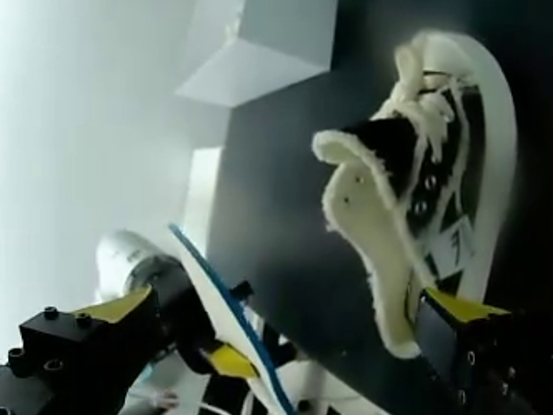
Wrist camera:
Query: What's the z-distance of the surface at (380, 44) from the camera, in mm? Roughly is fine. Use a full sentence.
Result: From where the picture was taken, the surface at (380, 44) is about 365 millimeters away.
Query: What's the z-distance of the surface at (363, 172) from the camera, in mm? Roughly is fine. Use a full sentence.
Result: From where the picture was taken, the surface at (363, 172) is about 258 millimeters away.
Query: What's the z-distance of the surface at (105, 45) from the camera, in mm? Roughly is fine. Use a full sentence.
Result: From where the picture was taken, the surface at (105, 45) is about 1308 millimeters away.
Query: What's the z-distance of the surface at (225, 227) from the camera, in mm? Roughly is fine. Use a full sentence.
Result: From where the picture was taken, the surface at (225, 227) is about 738 millimeters away.
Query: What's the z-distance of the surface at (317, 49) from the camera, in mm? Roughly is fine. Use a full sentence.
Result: From where the picture was taken, the surface at (317, 49) is about 440 millimeters away.
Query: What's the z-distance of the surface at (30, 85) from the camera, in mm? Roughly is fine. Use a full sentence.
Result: From where the picture was taken, the surface at (30, 85) is about 1199 millimeters away.
